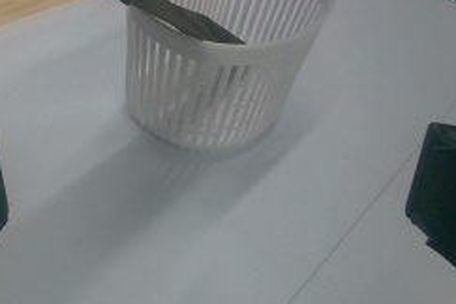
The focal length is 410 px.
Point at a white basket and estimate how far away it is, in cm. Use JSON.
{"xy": [205, 89], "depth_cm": 22.6}
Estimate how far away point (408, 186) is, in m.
0.293
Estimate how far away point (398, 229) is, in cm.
26.9
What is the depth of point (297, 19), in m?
0.288
